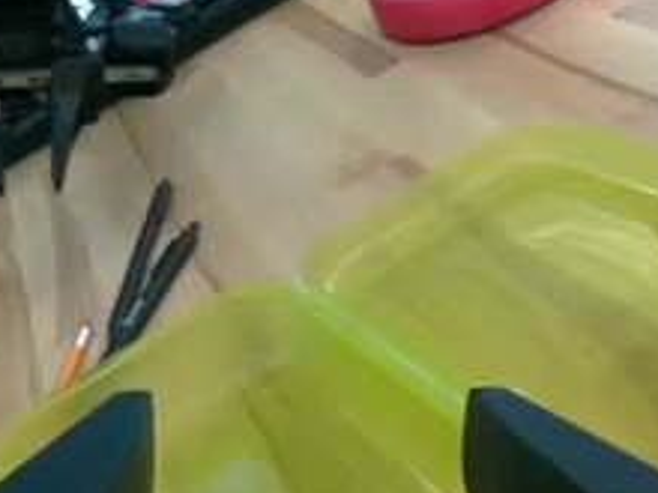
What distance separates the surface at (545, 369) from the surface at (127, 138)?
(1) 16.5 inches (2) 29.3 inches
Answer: 1
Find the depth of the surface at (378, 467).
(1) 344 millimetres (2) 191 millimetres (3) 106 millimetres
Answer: 1
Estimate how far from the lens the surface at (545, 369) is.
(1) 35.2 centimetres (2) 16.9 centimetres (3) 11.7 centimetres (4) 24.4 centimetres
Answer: 1
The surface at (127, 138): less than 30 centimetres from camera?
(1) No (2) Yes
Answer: 1
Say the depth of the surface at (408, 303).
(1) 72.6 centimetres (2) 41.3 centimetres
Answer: 2
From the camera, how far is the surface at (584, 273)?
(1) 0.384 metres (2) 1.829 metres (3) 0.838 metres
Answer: 1
